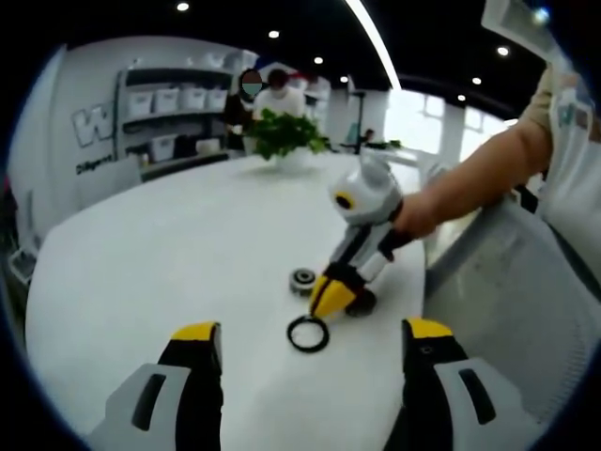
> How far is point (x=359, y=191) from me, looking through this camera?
approximately 21.4 cm
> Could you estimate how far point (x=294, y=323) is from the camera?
approximately 21.5 cm
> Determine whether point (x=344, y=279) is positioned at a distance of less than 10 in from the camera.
yes
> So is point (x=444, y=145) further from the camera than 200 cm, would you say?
yes
